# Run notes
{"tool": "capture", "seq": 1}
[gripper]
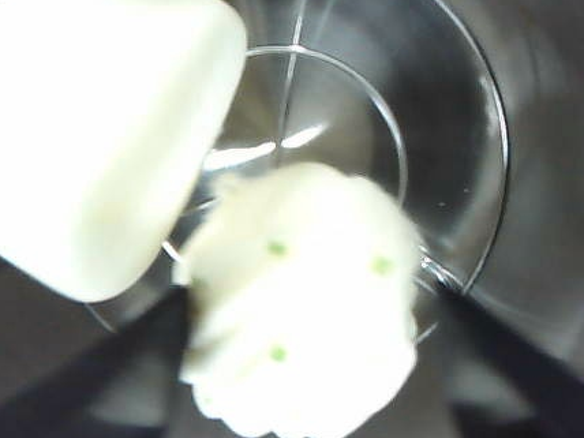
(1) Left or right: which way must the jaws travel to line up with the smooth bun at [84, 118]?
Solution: Aligning the TCP with the smooth bun at [84, 118] requires a shift to the left.
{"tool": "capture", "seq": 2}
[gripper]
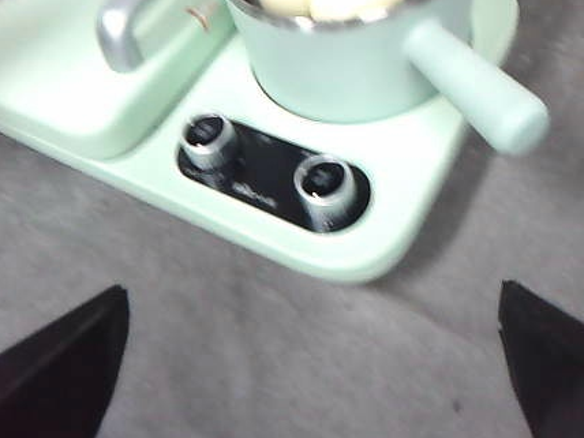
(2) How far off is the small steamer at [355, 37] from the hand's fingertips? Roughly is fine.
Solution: The gap between the jaw tips and the small steamer at [355, 37] is about 23 centimetres.
